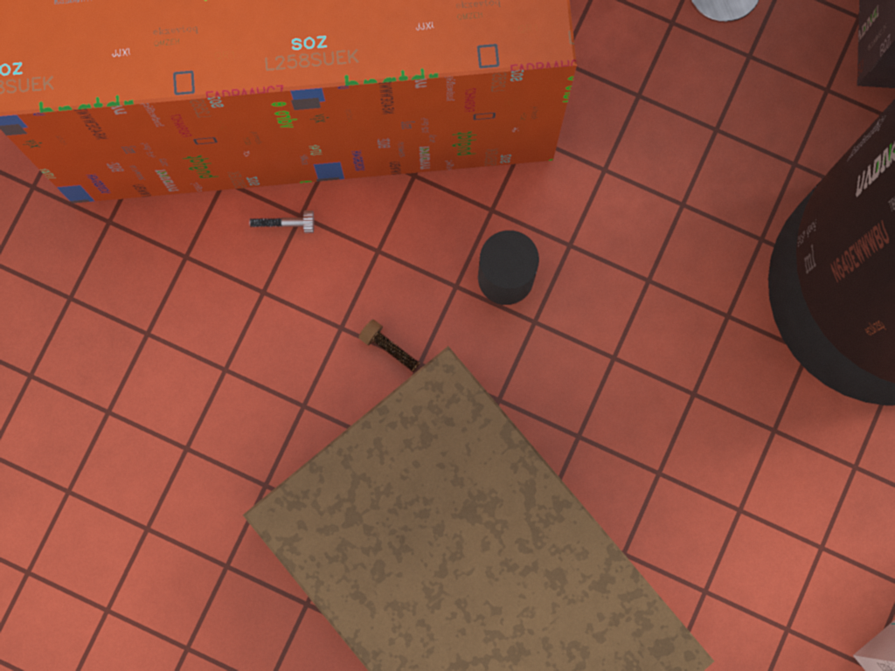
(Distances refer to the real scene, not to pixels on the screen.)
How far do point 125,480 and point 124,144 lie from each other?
0.107 metres

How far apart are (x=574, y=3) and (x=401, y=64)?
11.9 cm

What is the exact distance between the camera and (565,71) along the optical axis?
40.4 cm

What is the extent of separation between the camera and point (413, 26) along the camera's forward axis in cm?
40.1

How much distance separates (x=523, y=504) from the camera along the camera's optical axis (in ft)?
1.433

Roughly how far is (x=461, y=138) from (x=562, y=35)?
0.064m

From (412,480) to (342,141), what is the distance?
0.101 meters

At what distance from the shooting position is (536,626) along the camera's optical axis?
431 mm

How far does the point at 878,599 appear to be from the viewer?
0.467 m

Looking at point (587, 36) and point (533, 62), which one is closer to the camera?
point (533, 62)

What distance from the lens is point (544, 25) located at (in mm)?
401

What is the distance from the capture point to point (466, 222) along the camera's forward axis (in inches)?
19.16

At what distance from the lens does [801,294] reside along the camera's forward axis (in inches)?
17.45

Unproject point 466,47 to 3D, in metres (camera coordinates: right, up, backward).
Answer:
(0.005, 0.075, -0.400)

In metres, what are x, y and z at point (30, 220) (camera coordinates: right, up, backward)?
(-0.132, 0.036, -0.487)

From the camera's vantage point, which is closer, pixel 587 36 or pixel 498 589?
pixel 498 589

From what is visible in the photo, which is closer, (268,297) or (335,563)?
(335,563)
